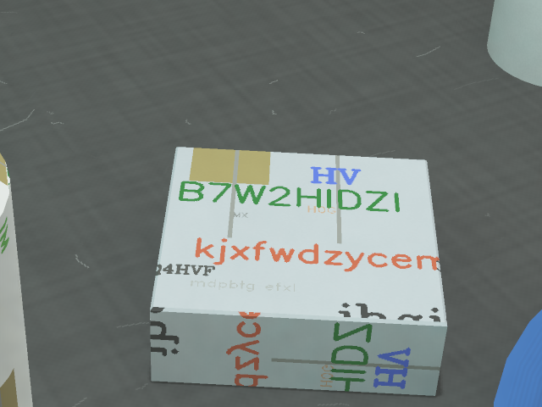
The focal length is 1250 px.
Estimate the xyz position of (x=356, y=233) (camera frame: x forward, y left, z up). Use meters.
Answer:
(0.372, -0.026, -0.009)

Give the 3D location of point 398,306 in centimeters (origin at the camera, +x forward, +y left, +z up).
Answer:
(34.6, -3.5, -2.9)

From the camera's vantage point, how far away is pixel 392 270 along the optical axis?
359 millimetres

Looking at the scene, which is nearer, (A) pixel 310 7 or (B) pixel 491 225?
(B) pixel 491 225

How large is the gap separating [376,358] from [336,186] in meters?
0.064

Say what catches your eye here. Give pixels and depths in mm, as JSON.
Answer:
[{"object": "box", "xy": [298, 274], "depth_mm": 355}]

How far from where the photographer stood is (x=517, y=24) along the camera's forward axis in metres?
0.493

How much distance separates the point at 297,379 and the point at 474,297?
0.236 ft

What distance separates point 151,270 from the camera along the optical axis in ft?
1.306

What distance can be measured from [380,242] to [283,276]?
0.034 meters

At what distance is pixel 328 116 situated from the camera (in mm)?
475

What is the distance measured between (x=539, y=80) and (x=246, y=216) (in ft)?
0.578

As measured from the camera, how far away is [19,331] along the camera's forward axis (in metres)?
0.258

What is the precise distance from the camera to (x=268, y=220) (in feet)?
1.230

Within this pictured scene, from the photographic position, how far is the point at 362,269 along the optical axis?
0.358 metres

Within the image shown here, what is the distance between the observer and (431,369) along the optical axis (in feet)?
1.153

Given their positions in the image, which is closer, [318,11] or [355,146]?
[355,146]

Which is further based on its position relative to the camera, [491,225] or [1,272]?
[491,225]
